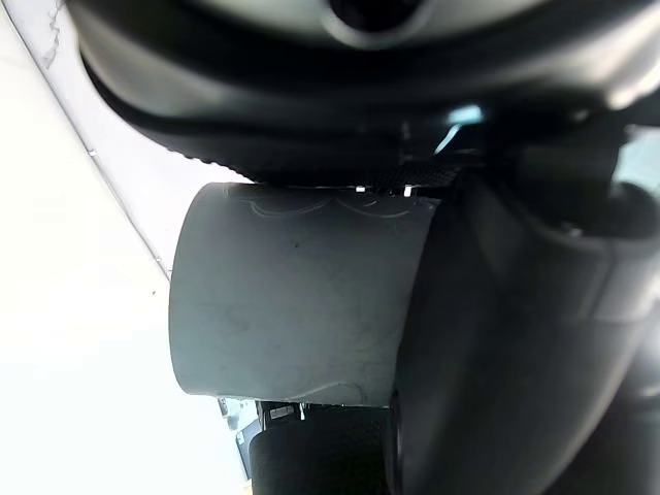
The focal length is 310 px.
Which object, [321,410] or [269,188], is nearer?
[269,188]

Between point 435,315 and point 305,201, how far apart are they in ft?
0.144

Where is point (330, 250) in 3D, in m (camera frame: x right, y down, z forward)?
(-0.003, -0.003, 0.074)

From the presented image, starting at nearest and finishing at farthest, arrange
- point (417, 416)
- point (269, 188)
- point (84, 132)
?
point (417, 416) < point (269, 188) < point (84, 132)

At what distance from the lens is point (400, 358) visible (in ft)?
0.233

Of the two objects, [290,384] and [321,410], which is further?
[321,410]

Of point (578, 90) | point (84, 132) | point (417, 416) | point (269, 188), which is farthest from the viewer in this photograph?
point (84, 132)

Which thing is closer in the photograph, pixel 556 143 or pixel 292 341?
pixel 556 143

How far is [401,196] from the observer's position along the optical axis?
0.275 ft

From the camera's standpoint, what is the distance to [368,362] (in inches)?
2.86

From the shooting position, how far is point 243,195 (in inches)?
3.24

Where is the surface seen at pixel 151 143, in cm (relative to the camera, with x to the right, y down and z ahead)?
(-33.9, -21.0, 54.2)

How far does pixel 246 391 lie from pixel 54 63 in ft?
1.960

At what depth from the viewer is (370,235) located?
0.248 feet

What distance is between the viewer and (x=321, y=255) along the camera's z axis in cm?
7.4

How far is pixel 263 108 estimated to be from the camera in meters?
0.050

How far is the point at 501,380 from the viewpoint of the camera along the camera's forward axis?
0.167 ft

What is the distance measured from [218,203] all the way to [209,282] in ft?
0.070

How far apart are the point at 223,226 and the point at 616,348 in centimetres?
8.0

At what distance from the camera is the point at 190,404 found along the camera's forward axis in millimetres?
553

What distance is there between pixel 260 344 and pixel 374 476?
84mm

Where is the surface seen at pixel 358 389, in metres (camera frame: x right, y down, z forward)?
(0.004, 0.031, 0.075)
